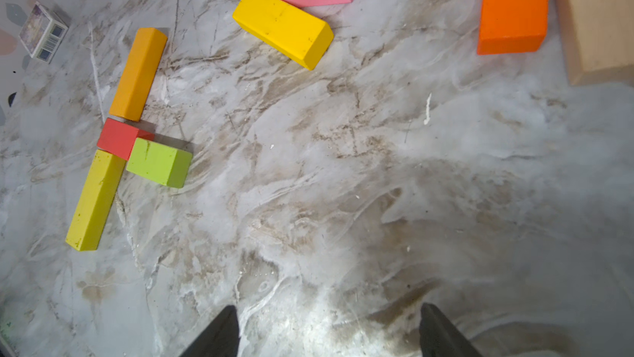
Work out where to send the fingers, relative to themselves, to reach the orange block @ (515, 12).
9.4 centimetres to the right, 9.7 centimetres up and 9.0 centimetres forward
Fingertips to the yellow wooden bar @ (108, 165), what's the distance?
approximately 26.9 centimetres
Is the green block @ (161, 163) less than 8.6 centimetres from the gripper's fingertips? Return a boolean.
false
